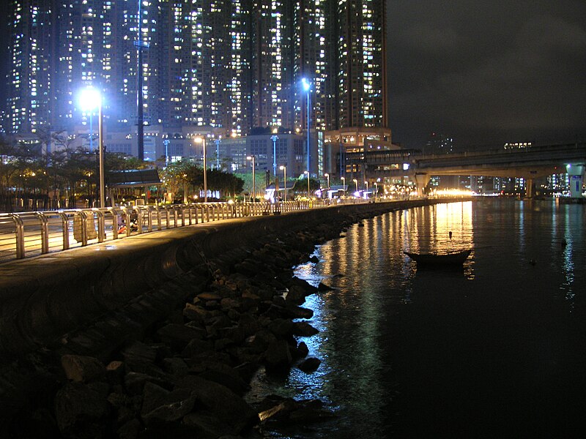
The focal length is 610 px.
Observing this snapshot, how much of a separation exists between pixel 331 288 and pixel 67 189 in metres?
60.6

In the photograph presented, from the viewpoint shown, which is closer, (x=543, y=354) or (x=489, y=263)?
(x=543, y=354)

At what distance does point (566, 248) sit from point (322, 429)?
125 ft

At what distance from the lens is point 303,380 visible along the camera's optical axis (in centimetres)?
1322

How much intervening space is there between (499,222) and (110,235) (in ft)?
215

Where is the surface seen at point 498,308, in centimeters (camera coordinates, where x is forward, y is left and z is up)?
(2164, -732, -317)

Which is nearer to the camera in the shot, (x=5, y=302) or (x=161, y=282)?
(x=5, y=302)

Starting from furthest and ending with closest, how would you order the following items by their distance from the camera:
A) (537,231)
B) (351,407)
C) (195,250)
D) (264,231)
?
(537,231), (264,231), (195,250), (351,407)

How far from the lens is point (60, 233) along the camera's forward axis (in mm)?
25797

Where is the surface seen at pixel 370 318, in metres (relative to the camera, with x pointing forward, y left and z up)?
(19.84, -2.52, -3.24)

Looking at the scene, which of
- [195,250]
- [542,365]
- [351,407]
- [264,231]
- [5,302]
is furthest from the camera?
[264,231]

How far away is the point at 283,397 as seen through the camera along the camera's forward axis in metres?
11.9

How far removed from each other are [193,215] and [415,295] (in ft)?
65.0

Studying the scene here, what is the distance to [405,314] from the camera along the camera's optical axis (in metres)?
20.6

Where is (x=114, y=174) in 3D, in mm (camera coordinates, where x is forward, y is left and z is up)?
(59719, 17535, 4429)

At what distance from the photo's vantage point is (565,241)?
44594mm

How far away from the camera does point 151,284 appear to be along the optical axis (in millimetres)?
17266

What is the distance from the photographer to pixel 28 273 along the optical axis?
1115cm

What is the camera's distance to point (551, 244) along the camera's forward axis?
155 feet

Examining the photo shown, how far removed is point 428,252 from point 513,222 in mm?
39191

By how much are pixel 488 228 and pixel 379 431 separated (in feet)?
194

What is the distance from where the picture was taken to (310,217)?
6350cm

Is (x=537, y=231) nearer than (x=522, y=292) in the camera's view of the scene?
No
